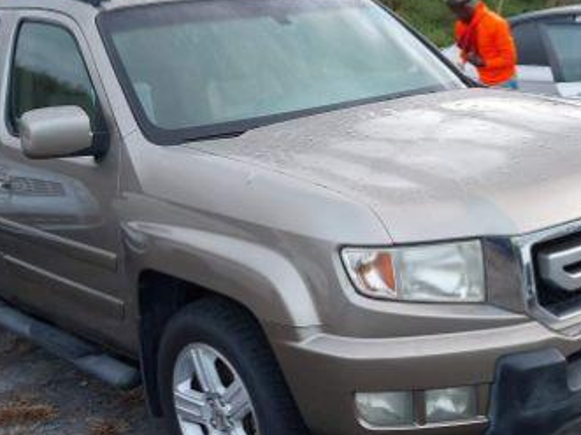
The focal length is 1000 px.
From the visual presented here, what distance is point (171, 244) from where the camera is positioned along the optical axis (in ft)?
10.9

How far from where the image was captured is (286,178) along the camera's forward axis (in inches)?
120

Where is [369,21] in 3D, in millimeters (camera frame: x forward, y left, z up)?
(4540, -360, 886)

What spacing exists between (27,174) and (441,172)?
197cm

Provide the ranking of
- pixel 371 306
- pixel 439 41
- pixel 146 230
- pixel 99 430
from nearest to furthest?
pixel 371 306 < pixel 146 230 < pixel 99 430 < pixel 439 41

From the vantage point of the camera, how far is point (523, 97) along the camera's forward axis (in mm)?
4084

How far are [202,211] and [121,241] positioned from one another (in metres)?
0.53

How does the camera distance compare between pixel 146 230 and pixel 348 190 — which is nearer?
pixel 348 190

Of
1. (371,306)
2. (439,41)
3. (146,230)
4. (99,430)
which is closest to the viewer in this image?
(371,306)

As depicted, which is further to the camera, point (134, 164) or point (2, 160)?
point (2, 160)

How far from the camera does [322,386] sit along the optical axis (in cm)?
284

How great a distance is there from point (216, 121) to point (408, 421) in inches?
56.2

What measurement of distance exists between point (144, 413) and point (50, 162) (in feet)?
3.90

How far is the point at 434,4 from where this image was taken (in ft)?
69.2

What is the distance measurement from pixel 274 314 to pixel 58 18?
1897mm

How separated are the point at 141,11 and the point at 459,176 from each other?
1.69 m

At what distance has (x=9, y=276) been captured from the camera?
15.2 feet

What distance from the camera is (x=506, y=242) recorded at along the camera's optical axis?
9.16 ft

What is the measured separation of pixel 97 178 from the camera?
375 centimetres

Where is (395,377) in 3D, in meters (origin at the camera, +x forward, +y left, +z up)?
(2.76, -0.29, -0.45)

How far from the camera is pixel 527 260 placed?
9.23 ft

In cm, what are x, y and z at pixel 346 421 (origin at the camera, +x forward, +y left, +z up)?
(283, -16, -59)

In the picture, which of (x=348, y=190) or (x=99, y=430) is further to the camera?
(x=99, y=430)
